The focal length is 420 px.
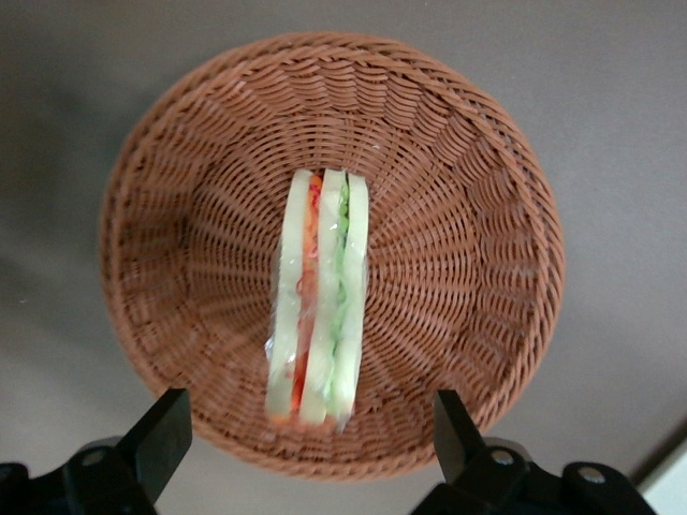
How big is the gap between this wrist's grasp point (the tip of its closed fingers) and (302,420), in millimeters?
50

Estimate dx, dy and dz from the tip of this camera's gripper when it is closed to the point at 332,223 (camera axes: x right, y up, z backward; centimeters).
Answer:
(0.4, 7.5, -7.9)

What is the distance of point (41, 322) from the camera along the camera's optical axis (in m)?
0.349

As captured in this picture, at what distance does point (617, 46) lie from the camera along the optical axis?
26.1 centimetres

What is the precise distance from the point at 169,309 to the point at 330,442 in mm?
155

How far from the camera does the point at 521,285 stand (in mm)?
261

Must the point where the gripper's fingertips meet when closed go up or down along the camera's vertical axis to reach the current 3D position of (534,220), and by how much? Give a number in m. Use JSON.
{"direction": "up", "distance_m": 0.077}

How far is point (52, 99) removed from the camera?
0.982 feet

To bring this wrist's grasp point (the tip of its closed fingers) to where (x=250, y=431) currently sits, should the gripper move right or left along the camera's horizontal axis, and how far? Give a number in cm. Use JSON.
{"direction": "left", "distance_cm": 5.9}

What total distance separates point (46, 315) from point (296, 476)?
24.7cm

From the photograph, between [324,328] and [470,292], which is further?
[470,292]

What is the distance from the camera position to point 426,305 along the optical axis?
298mm

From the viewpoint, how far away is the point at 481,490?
9.1 centimetres

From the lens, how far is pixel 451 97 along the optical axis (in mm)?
223

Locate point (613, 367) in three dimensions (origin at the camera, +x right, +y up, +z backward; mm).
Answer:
(205, -80, -317)

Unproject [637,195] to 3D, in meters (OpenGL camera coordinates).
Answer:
(0.199, 0.046, -0.283)

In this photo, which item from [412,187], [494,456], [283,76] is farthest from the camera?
[412,187]

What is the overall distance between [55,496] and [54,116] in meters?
0.299

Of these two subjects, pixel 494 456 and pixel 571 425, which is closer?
pixel 494 456

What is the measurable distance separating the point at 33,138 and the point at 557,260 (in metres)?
0.373

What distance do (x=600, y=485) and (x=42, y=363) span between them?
1.377ft

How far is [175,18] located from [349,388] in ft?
0.871

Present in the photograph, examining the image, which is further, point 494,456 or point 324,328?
point 324,328

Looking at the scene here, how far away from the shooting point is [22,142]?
1.014 ft

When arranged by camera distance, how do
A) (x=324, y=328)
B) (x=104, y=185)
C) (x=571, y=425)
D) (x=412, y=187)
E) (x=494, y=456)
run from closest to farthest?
(x=494, y=456)
(x=324, y=328)
(x=412, y=187)
(x=104, y=185)
(x=571, y=425)

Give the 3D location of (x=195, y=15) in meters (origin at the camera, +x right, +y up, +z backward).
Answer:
(-0.101, 0.166, -0.277)

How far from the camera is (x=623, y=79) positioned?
266 millimetres
